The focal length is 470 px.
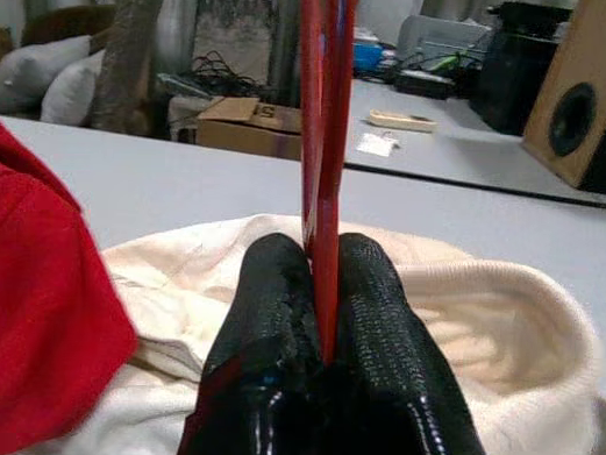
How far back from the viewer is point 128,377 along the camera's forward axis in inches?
8.29

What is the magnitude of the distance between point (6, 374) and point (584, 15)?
93.0 cm

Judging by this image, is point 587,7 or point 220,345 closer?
point 220,345

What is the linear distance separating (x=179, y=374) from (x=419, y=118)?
78.8 centimetres

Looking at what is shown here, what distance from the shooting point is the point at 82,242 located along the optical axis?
7.59 inches

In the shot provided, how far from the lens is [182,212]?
471mm

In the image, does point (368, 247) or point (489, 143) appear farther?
point (489, 143)

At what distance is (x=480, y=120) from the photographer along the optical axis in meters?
1.040

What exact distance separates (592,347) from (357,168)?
53.2 centimetres

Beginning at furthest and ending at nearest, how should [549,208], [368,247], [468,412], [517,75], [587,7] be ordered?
[517,75]
[587,7]
[549,208]
[368,247]
[468,412]

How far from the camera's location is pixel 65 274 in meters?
0.177

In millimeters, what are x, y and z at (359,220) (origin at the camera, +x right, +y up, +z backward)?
(61, 7, -523)

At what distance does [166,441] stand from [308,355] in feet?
0.477

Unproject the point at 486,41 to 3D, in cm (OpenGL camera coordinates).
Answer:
(48.4, 49.3, -129.4)

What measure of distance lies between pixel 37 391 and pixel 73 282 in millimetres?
40

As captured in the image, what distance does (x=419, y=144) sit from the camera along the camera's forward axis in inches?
32.04

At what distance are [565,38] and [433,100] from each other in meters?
0.357

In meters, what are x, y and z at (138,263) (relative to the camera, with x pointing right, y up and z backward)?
(-0.111, -0.025, -0.318)

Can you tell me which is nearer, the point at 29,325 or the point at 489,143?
the point at 29,325

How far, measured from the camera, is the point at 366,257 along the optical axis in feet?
0.260

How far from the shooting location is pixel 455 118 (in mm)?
1016

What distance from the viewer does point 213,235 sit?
339 mm

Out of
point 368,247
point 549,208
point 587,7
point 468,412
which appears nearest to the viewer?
point 468,412
